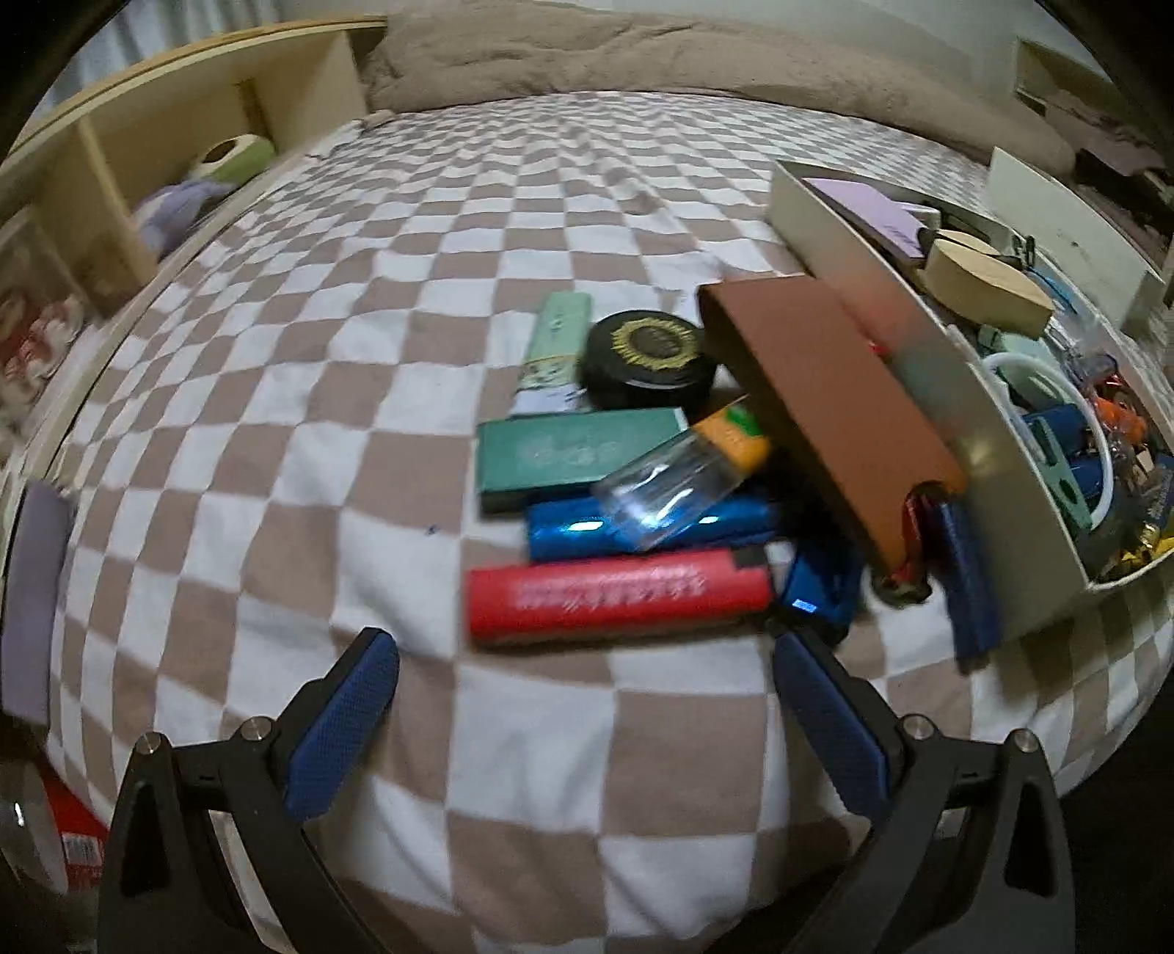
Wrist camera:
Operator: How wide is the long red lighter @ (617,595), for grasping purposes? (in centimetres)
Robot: 1.9 cm.
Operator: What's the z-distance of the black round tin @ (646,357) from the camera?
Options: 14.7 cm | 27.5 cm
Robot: 14.7 cm
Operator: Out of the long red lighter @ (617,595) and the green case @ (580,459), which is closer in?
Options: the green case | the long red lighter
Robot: the long red lighter
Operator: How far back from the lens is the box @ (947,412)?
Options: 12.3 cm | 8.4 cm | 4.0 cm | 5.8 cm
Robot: 12.3 cm
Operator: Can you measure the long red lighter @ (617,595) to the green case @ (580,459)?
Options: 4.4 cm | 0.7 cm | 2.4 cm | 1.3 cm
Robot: 4.4 cm
